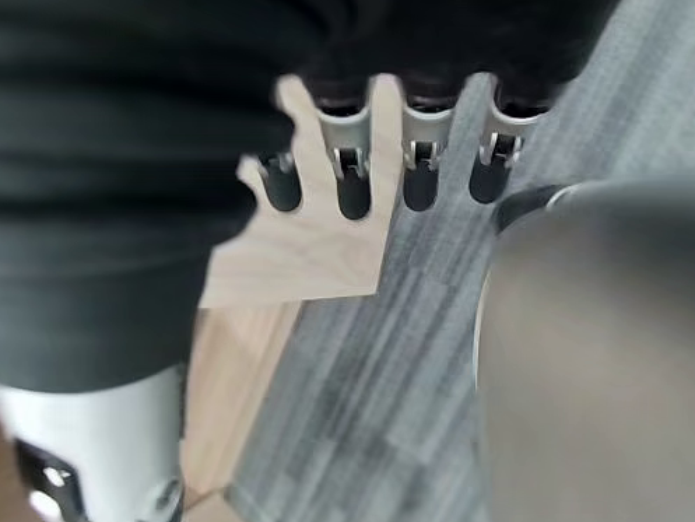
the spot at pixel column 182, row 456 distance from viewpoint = 666 millimeters
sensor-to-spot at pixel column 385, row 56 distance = 78 millimeters
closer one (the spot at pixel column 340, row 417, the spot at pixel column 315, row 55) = the spot at pixel column 315, row 55
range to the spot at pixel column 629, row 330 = 173 millimeters
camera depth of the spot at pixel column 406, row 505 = 634 millimeters
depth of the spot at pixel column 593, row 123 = 563 millimeters
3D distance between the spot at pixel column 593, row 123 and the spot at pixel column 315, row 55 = 597 millimeters
